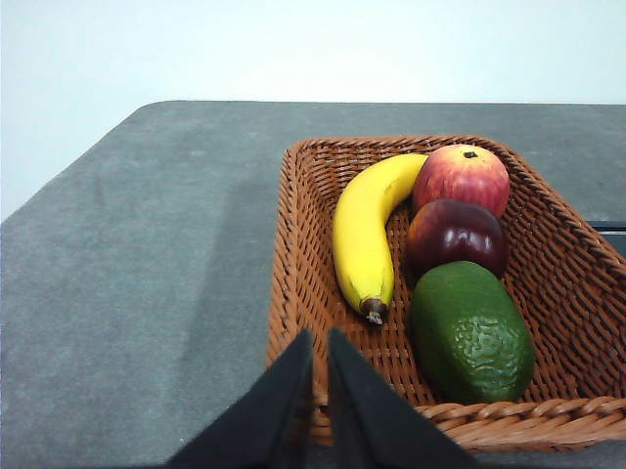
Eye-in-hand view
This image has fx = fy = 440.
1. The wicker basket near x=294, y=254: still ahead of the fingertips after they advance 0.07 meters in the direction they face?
yep
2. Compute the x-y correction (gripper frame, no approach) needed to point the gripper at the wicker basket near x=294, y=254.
left by 0.016 meters / down by 0.028 meters
